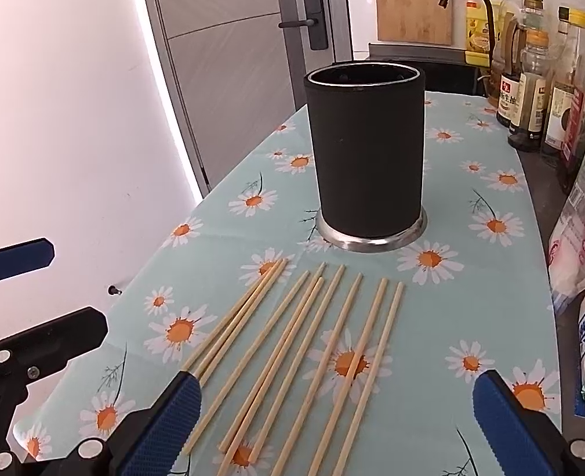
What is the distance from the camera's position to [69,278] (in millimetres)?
1309

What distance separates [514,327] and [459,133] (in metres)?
0.394

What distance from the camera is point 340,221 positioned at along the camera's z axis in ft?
1.146

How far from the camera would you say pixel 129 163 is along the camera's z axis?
1.541m

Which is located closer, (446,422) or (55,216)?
(446,422)

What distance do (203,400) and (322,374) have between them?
9.4 centimetres

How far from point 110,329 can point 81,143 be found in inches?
50.84

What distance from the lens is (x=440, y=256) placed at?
32.1 cm

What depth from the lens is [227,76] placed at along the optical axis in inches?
58.08

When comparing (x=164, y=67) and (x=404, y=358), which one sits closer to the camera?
(x=404, y=358)

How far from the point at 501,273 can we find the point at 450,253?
5.4 cm

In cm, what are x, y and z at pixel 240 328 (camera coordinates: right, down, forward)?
(-4.6, 7.6, 29.6)

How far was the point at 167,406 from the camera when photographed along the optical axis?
87 mm

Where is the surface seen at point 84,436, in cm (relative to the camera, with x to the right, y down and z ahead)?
(-18.5, 16.0, 23.2)

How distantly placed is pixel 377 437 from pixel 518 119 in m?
0.503

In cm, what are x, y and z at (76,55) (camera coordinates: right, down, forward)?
(-91.2, -77.7, 113.9)

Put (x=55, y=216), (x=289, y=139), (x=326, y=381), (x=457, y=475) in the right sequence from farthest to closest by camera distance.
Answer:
(x=55, y=216), (x=289, y=139), (x=326, y=381), (x=457, y=475)

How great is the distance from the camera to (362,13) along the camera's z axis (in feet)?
3.556

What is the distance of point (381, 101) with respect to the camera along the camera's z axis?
0.260 metres

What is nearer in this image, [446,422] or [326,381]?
[446,422]

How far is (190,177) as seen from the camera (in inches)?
76.44

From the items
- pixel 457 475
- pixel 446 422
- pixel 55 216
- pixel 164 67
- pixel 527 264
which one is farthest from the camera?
pixel 164 67

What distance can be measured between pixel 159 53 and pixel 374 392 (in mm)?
1771
